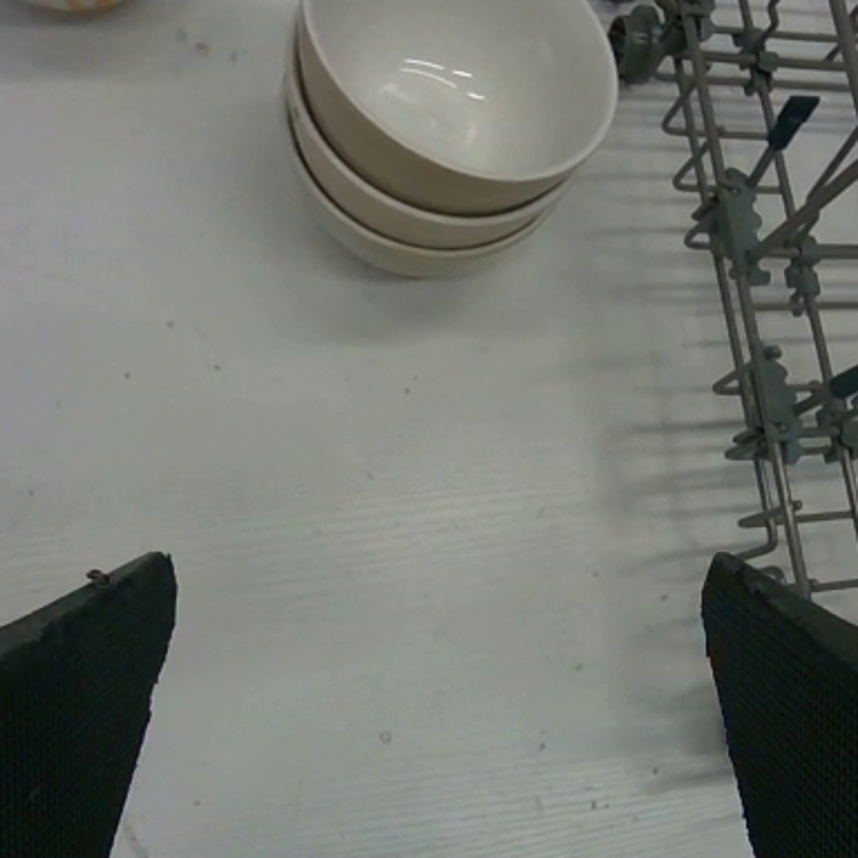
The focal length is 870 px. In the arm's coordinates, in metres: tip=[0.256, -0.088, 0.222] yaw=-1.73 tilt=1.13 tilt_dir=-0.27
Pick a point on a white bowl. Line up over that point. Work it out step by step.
White bowl: at (351, 193)
Going straight down, the gripper lands at: (331, 674)
Error right in the picture ~ -0.007 m (as if seen from straight overhead; perspective puts the point's pixel right of the landing spot)
Error up in the picture ~ 0.163 m
Picture right, in the arm's axes = (cos(yaw), sin(yaw)) = (cos(-1.73), sin(-1.73)) = (-0.159, -0.987)
Picture up, in the arm's axes = (-sin(yaw), cos(yaw)) = (0.987, -0.159)
Move = error right * picture right + error up * picture up = -0.007 * (-0.159, -0.987) + 0.163 * (0.987, -0.159) = (0.162, -0.019) m
New position = tip + move = (0.256, -0.088) + (0.162, -0.019) = (0.418, -0.107) m
Distance to move = sqrt(0.162**2 + (-0.019)**2) = 0.163 m
Lined up before moving (within 0.02 m)? 0.163 >= 0.02, so no
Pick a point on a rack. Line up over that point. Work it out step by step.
Rack: at (763, 27)
Going straight down, the gripper lands at: (331, 674)
Error right in the picture ~ 0.214 m
Error up in the picture ~ 0.342 m
Picture right, in the arm's axes = (cos(yaw), sin(yaw)) = (cos(-1.73), sin(-1.73)) = (-0.159, -0.987)
Picture up, in the arm's axes = (-sin(yaw), cos(yaw)) = (0.987, -0.159)
Move = error right * picture right + error up * picture up = 0.214 * (-0.159, -0.987) + 0.342 * (0.987, -0.159) = (0.304, -0.266) m
New position = tip + move = (0.256, -0.088) + (0.304, -0.266) = (0.560, -0.354) m
Distance to move = sqrt(0.304**2 + (-0.266)**2) = 0.404 m
Lined up before moving (within 0.02 m)? 0.404 >= 0.02, so no
